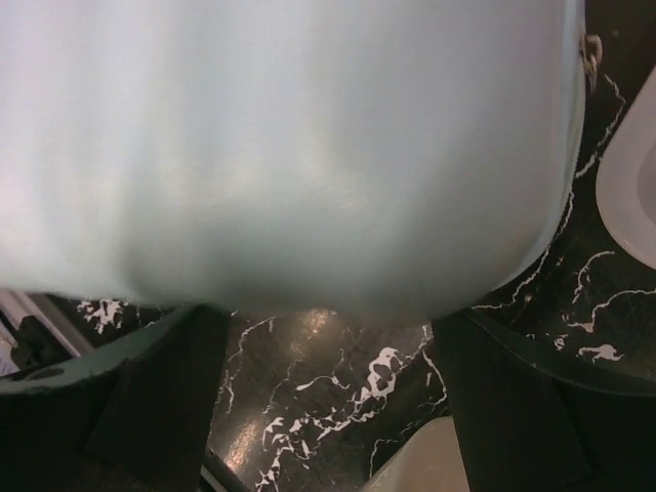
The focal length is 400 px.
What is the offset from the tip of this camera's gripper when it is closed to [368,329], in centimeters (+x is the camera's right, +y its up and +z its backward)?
(3.1, -4.4, -17.2)

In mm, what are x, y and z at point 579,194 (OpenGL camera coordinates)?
(160, 36, -258)

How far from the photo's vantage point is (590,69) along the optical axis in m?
0.25

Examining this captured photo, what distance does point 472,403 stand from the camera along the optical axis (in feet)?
0.35

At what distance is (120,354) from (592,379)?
0.09m

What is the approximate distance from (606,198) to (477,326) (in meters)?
0.11

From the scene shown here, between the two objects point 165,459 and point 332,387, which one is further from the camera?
point 332,387

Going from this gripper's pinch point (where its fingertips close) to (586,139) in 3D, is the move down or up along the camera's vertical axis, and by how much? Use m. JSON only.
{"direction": "up", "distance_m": 0.090}

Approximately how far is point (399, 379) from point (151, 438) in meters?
0.25

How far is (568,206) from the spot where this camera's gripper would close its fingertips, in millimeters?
199

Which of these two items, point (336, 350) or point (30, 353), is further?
point (30, 353)

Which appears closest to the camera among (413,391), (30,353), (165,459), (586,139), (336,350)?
(165,459)

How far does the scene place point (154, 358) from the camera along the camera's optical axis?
0.292ft

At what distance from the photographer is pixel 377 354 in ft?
1.05

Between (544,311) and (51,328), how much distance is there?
0.53 meters

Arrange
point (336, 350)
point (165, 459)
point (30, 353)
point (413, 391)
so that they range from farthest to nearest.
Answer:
point (30, 353) → point (336, 350) → point (413, 391) → point (165, 459)

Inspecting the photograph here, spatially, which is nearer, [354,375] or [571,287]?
[571,287]

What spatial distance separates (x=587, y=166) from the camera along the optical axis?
10.04 inches

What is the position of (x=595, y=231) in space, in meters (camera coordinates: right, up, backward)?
(0.169, 0.012, -0.255)

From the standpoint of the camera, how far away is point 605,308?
0.835 ft

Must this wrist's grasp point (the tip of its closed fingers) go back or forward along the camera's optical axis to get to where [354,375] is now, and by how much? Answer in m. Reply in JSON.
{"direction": "forward", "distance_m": 0.179}

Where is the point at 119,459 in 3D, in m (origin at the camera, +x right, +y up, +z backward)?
(-0.040, -0.039, -0.075)

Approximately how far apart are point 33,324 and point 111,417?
529 millimetres

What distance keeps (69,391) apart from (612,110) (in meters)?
0.31

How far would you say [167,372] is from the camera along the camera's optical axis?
95 millimetres

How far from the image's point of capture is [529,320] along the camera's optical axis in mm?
273

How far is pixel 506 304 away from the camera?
0.28 m
